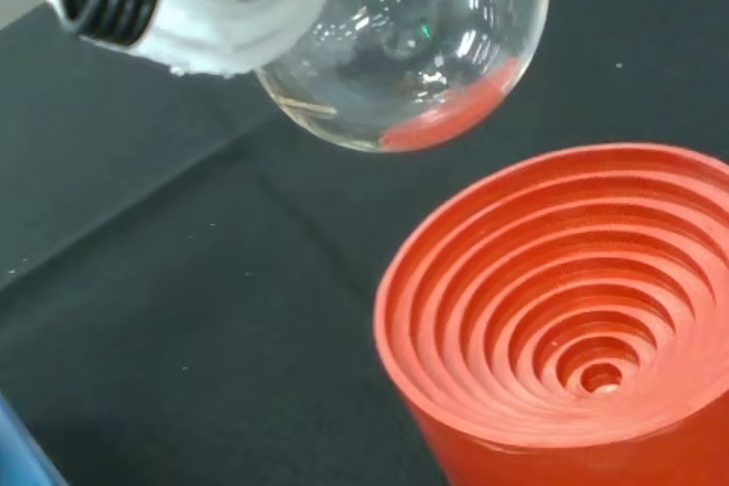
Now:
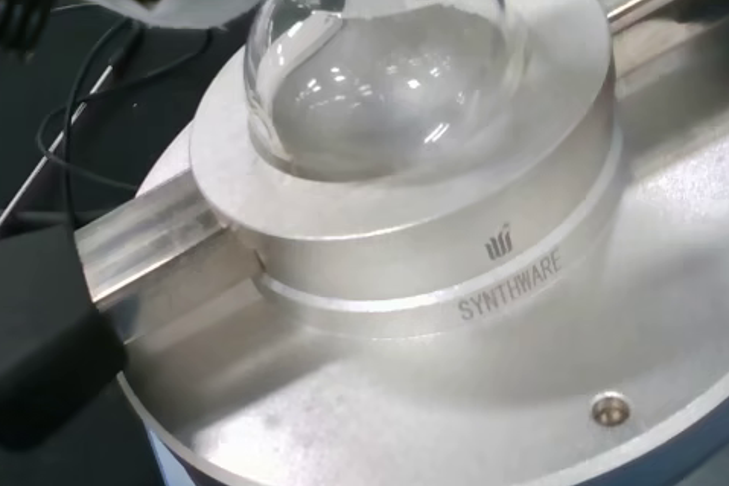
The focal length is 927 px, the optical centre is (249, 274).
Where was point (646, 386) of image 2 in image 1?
out of view
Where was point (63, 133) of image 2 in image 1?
out of view
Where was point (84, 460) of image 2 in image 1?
out of view
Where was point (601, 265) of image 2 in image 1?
out of view
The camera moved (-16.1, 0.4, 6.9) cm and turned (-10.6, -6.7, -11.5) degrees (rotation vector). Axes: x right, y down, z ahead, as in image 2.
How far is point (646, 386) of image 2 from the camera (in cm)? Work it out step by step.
Match in image 1: out of view, so can't triangulate
Depth ~ 13.9 cm
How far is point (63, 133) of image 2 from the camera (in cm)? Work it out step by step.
Match in image 1: out of view, so can't triangulate
Depth ~ 41.9 cm
